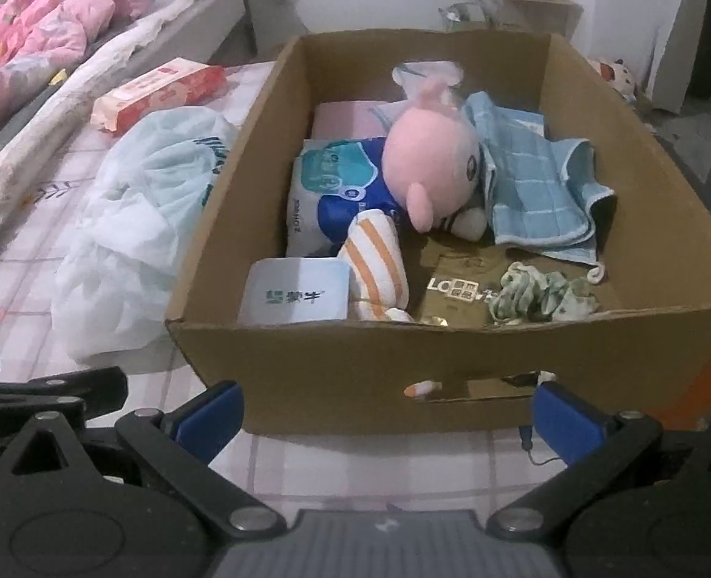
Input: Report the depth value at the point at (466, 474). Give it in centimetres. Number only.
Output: 27.4
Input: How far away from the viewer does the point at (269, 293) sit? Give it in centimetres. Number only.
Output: 28.3
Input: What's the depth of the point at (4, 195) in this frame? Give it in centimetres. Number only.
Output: 49.9
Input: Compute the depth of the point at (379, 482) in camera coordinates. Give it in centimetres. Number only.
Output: 27.7
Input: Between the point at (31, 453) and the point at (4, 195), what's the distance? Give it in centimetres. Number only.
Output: 63.6
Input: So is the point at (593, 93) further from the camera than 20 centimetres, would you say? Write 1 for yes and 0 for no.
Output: 1
